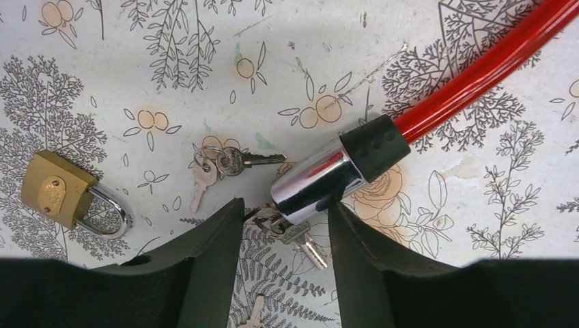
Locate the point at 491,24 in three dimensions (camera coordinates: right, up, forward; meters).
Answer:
(0.079, 0.056, 0.115)

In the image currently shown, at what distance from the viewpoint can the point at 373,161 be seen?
0.12 m

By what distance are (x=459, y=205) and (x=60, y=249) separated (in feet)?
0.78

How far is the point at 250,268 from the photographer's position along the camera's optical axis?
0.17 meters

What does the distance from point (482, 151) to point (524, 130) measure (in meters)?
0.02

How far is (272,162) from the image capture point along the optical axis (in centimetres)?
14.8

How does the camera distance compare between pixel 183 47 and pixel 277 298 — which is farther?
pixel 277 298

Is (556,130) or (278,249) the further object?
(278,249)

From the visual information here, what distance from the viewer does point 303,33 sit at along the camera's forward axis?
124 millimetres

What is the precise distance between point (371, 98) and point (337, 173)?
38mm

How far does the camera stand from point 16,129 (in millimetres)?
159

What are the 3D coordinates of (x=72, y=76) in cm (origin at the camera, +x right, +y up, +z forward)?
(-10.9, 4.5, 14.4)

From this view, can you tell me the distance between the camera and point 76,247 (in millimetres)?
185

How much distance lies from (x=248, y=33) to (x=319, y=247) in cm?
11.4

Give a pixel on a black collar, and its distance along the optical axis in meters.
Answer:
(375,147), 0.118 meters

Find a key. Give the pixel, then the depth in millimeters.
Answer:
(304,236), 159 millimeters

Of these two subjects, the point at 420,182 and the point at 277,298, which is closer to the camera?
the point at 420,182

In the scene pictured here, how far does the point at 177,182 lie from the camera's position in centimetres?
15.9

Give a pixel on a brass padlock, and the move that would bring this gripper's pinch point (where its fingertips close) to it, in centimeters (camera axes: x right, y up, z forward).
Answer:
(58, 195), offset (-12.3, 0.4, 0.7)

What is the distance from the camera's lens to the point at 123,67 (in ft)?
0.46
